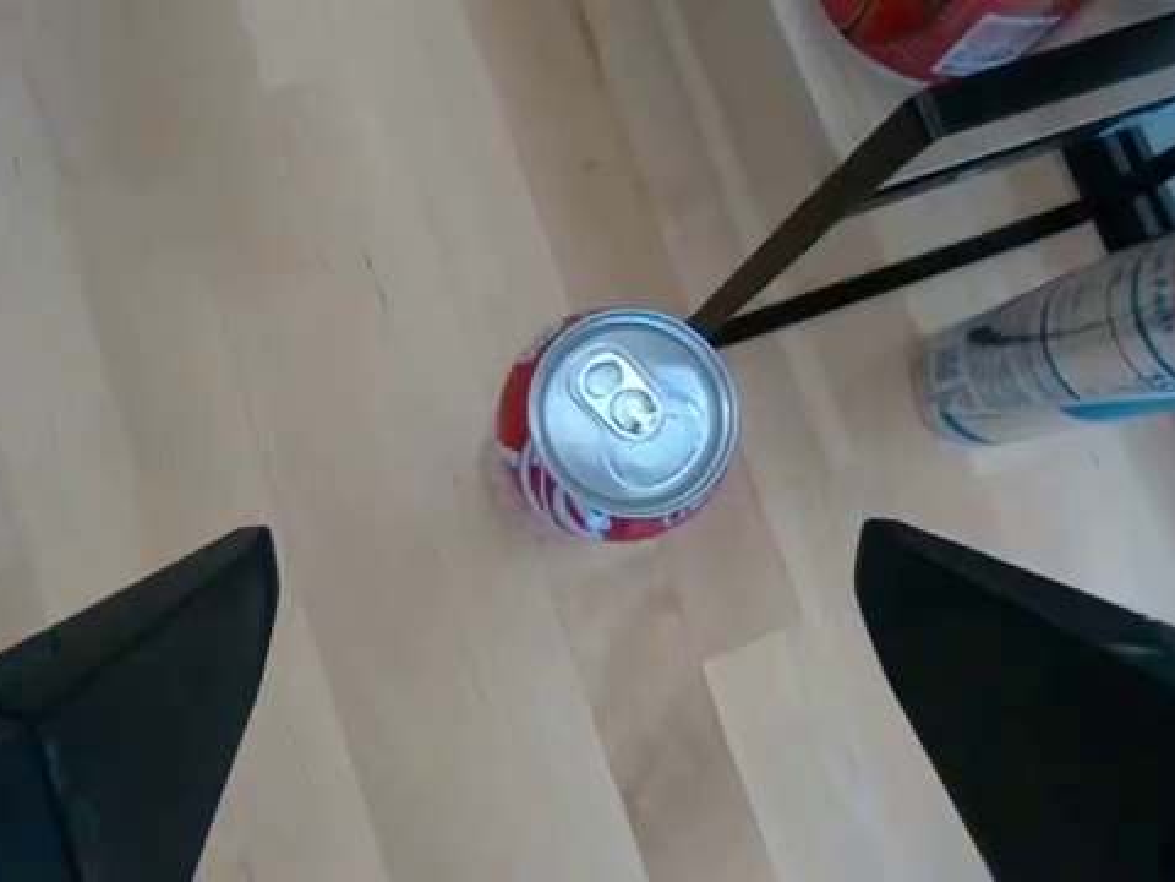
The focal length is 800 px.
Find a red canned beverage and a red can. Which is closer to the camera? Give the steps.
Red canned beverage: at (615, 439), depth: about 20.4 cm
Red can: at (936, 37), depth: about 17.6 cm
Compare the depths: 17.6 < 20.4
Closer to the camera: red can
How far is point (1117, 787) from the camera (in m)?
0.07
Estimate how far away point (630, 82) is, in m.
0.35
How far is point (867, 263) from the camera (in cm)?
34.8
